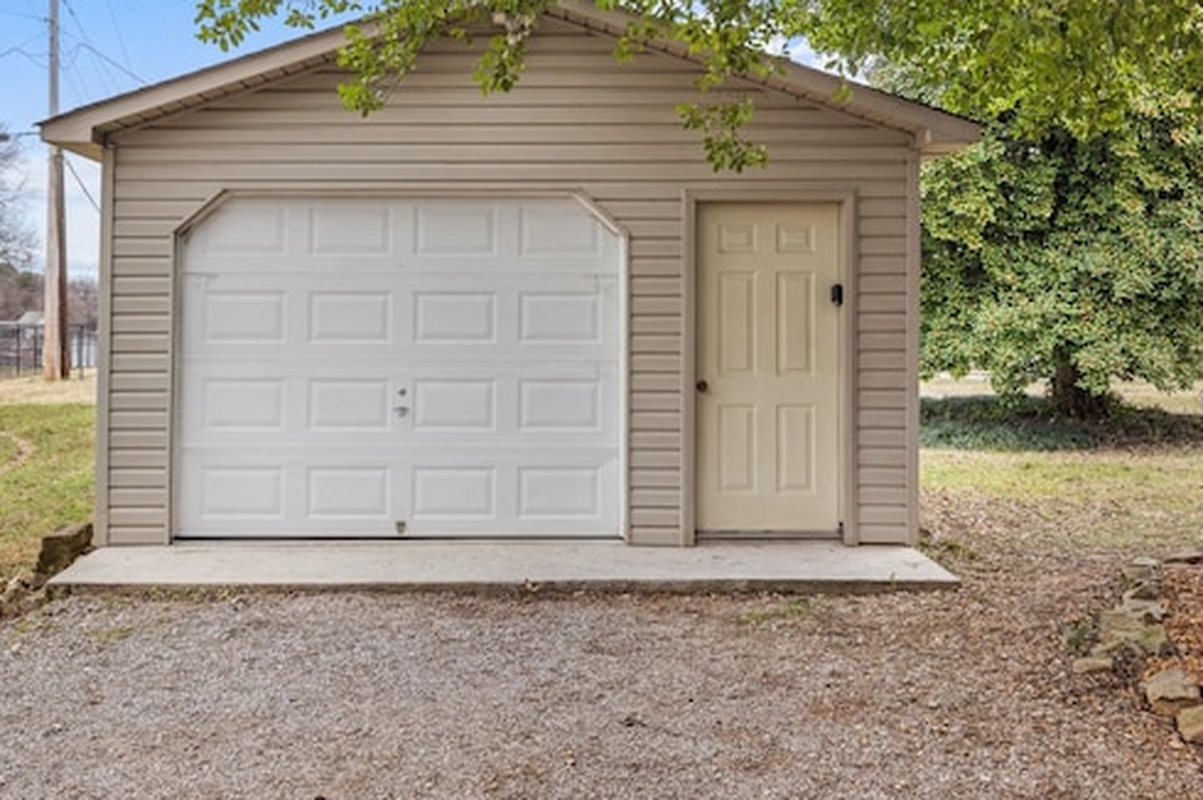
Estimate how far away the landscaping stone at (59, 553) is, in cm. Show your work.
Opposite edges: (34, 564), (93, 530)
True size ≈ 37.3 cm
Apparent size = √((93 - 34)² + (564 - 530)²) = 68 px
Focal length ≈ 930 px
Depth = focal length × true size / apparent size = 930 × 37.3 / 68 = 510.1 cm
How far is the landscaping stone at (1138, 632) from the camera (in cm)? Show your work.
Opposite edges: (1097, 626), (1169, 639)
True size ≈ 27.8 cm
Apparent size = √((1169 - 1097)² + (639 - 626)²) = 73 px
Depth = focal length × true size / apparent size = 930 × 27.8 / 73 = 354.2 cm
